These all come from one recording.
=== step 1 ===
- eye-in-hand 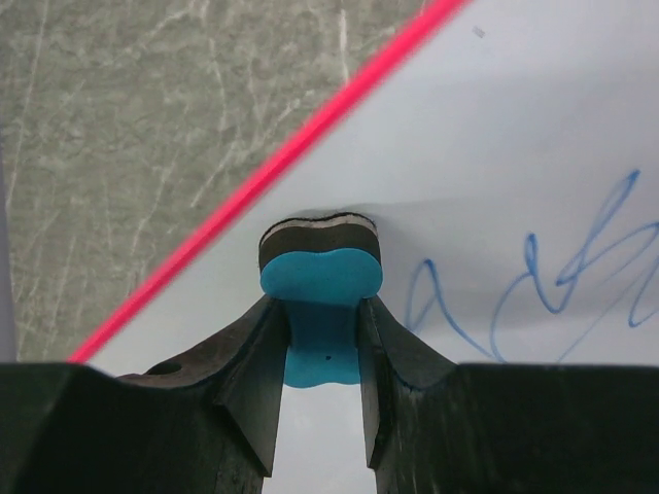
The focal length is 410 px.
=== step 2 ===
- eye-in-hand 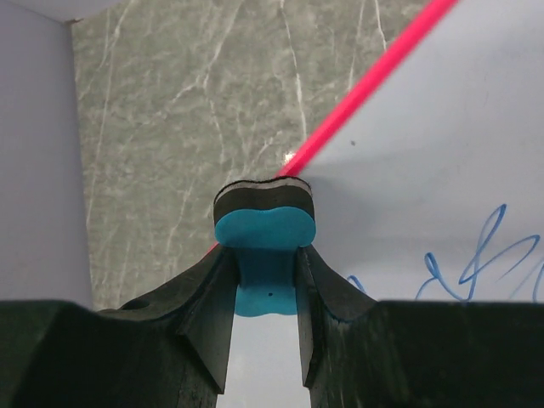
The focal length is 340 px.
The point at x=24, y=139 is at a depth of 57.3 cm.
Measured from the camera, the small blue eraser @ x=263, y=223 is 12.1 cm away.
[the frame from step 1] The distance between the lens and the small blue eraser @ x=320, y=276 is 11.7 cm.
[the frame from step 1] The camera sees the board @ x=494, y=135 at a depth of 14.4 cm.
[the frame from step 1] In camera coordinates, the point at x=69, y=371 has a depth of 3.4 cm.
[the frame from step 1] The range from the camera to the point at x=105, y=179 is 44.8 cm.
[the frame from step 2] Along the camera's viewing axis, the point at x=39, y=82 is 59.1 cm out.
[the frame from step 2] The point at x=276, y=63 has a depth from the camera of 39.0 cm.
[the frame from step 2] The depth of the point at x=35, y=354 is 3.1 cm.
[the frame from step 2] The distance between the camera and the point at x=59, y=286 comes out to 62.3 cm.
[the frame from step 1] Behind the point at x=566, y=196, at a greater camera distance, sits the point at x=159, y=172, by 26.0 cm.
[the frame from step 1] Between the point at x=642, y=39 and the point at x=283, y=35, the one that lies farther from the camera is the point at x=283, y=35.
